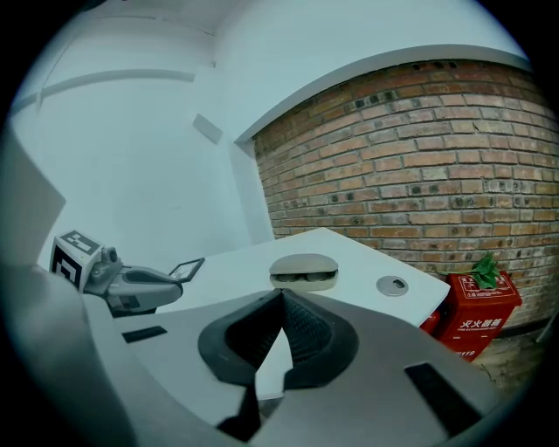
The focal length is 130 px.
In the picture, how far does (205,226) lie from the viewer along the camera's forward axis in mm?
785

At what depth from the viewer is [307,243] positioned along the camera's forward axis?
55.2 cm

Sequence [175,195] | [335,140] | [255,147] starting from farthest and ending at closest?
[255,147], [175,195], [335,140]

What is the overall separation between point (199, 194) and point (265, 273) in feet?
2.27

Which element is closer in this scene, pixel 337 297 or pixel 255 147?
pixel 337 297

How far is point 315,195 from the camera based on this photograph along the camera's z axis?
0.70 metres

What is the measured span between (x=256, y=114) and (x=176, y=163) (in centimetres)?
56.2

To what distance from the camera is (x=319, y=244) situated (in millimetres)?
515

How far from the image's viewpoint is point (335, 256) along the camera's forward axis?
394mm

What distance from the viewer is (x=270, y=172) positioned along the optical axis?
86.2 cm

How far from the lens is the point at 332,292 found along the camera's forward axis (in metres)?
0.25

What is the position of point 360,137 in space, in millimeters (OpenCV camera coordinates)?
(352, -381, 468)

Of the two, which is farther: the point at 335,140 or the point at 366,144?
the point at 335,140

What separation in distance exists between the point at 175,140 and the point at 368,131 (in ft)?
3.54

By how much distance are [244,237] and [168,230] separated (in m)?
0.49

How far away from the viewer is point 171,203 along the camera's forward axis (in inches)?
25.28

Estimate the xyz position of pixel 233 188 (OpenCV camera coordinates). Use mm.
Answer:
(-312, -237, 834)
